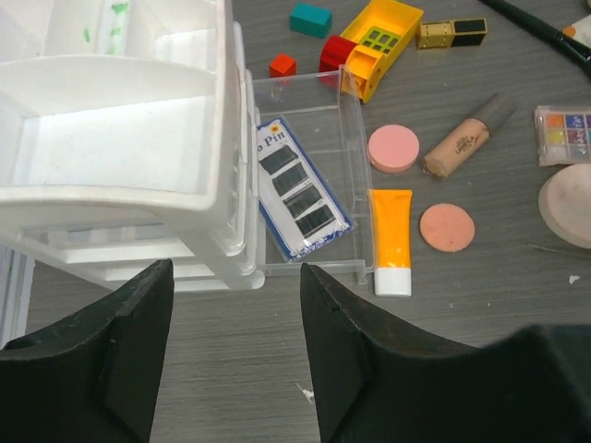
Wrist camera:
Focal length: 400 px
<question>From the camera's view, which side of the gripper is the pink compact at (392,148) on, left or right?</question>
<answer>right</answer>
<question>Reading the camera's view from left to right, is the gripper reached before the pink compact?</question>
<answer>yes</answer>
